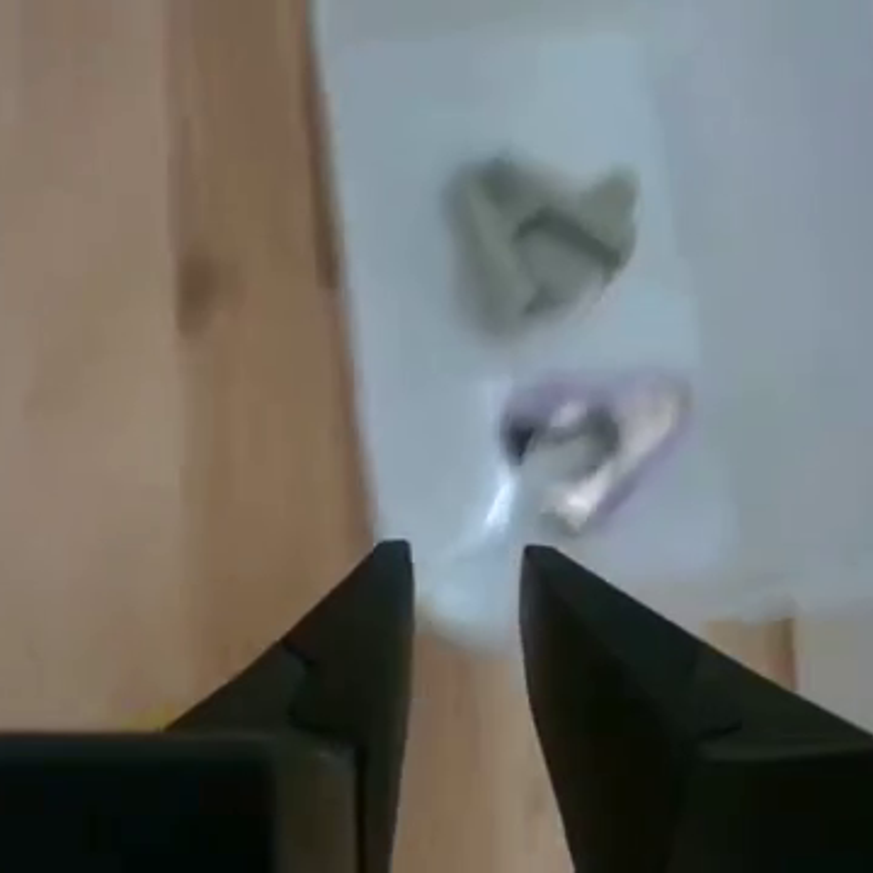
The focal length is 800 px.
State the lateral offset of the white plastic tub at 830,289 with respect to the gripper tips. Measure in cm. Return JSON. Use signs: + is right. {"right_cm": 13.4}
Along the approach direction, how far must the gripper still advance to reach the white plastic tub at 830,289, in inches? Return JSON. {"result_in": 6.7}
